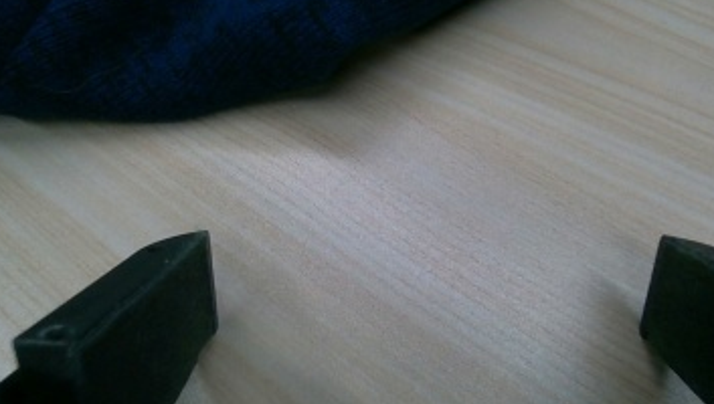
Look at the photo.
**The cloth located at <158, 33> is how far from the camera in inches?**
Approximately 5.0 in.

**Would you say the surface at <150, 374> is behind the surface at <247, 45>, depth-wise, from the camera's view? Write 1 for yes and 0 for no.**
0

**Which sits closer to the camera, the surface at <494, 162> or the surface at <336, 366>, in this frame?**
The surface at <336, 366>.

**Tell me the distance from the viewpoint to the surface at <227, 190>. Use inches.**
Approximately 4.7 in.

